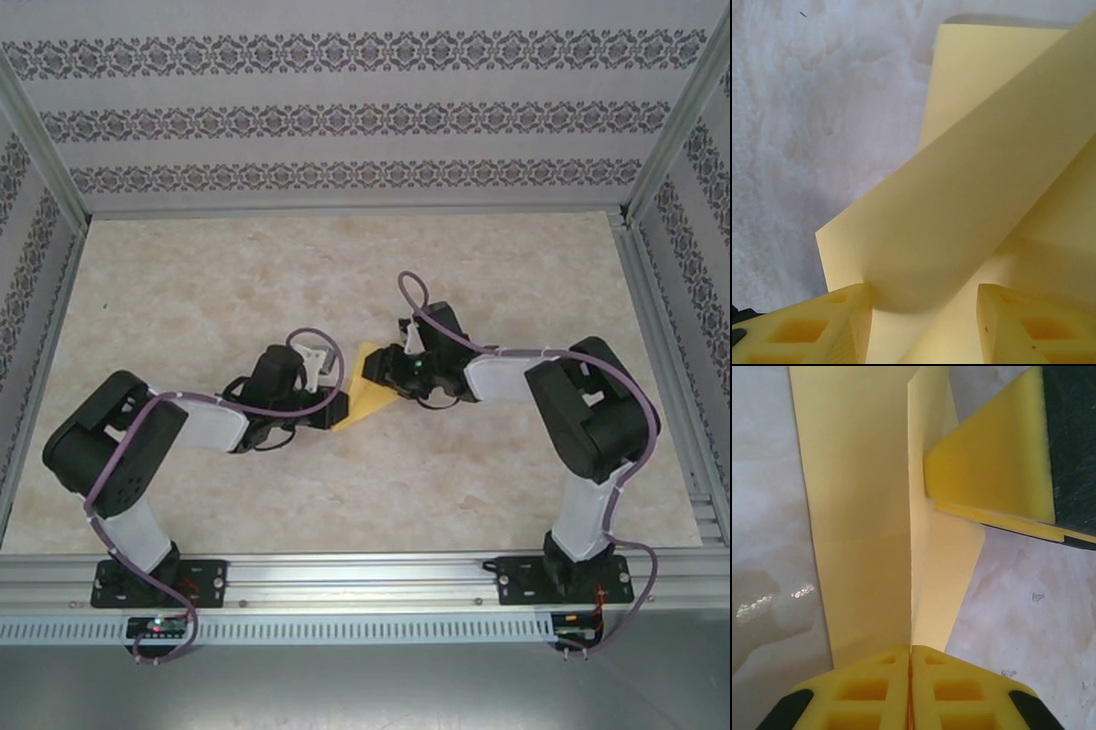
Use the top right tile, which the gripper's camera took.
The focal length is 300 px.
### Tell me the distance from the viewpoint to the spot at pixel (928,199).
Roughly 9.7 centimeters.

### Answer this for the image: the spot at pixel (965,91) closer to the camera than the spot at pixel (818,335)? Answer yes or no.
No.

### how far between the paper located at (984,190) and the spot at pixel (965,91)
Roughly 3.5 centimeters.

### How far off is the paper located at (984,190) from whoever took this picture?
Roughly 9.0 centimeters.

